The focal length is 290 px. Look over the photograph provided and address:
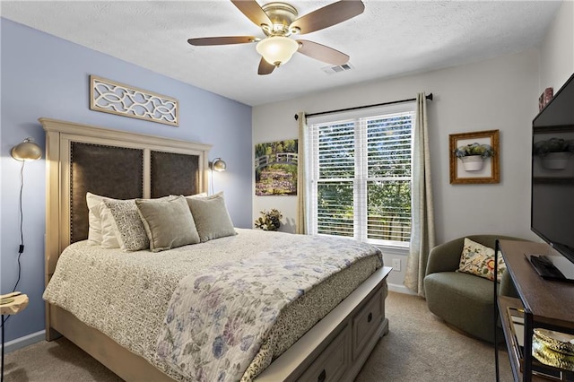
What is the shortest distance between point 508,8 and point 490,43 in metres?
0.58

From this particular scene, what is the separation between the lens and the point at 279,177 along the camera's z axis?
443cm

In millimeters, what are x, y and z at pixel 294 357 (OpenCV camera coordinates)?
(34, 749, 1293)

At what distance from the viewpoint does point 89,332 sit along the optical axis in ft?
6.68

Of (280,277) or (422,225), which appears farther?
(422,225)

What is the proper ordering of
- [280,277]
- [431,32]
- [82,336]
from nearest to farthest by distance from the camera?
[280,277]
[82,336]
[431,32]

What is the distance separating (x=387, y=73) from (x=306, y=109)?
1.23 meters

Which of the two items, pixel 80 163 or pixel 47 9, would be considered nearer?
pixel 47 9

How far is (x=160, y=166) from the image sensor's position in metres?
3.24

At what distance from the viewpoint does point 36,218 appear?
95.7 inches

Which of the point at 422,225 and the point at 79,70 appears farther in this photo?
the point at 422,225

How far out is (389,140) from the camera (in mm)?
3617

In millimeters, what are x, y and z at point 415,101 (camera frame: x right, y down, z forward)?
(1510, -1047, 3369)

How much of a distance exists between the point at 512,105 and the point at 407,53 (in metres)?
1.18

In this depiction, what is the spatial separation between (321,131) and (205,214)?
2.15m

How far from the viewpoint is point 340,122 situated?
13.0ft

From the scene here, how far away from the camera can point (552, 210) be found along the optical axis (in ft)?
4.42

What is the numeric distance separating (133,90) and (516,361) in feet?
12.1

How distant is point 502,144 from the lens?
2938mm

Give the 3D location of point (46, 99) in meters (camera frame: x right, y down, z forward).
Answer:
(-2.08, -0.79, 2.48)

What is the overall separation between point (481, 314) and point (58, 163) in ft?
12.0

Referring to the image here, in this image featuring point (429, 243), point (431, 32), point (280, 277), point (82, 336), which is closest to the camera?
point (280, 277)

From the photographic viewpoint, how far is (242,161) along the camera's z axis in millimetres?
4559
